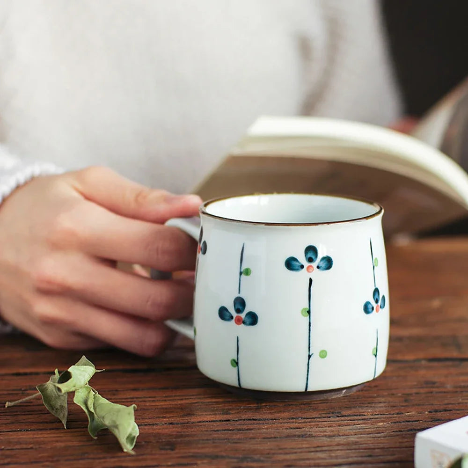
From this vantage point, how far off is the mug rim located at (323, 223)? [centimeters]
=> Roughly 38.5 centimeters.
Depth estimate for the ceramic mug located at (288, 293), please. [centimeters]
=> The ceramic mug located at (288, 293) sits about 38.8 centimeters away.
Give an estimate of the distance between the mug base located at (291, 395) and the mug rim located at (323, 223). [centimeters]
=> ~7.8 centimeters
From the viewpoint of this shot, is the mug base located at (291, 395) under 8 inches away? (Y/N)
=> N
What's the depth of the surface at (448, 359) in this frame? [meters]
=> 0.460 meters from the camera.
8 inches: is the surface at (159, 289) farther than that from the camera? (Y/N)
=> Y
